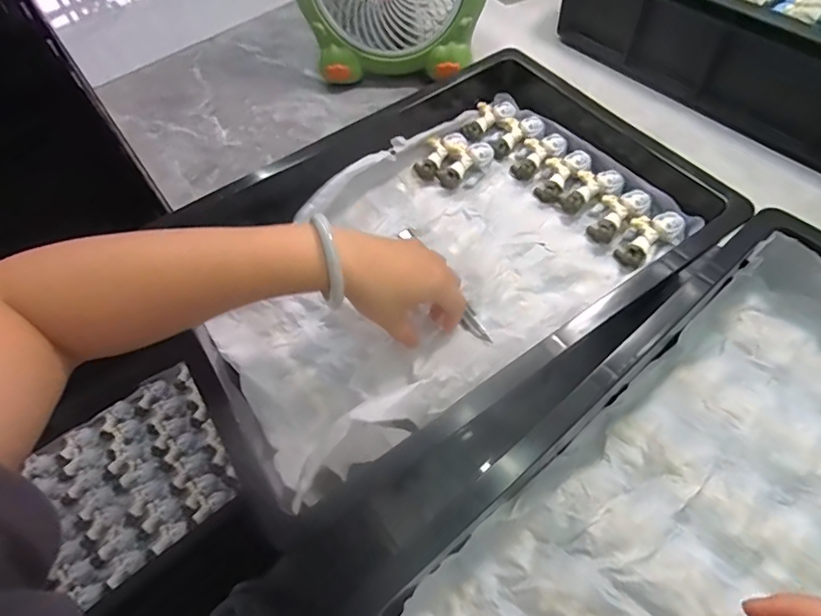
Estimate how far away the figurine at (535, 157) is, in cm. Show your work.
Opposite edges: (511, 173), (562, 135)
Real size ≈ 6.7 cm
Apparent size = √((562 − 511)² + (173 − 135)²) = 64 px
Focal length ≈ 470 px
Distance = focal length × real size ÷ apparent size = 470 × 6.7 ÷ 64 = 49.2 cm
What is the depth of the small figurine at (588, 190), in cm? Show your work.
Opposite edges: (561, 205), (622, 176)
Real size ≈ 6.8 cm
Apparent size = √((622 − 561)² + (205 − 176)²) = 68 px
Distance = focal length × real size ÷ apparent size = 470 × 6.8 ÷ 68 = 47.0 cm
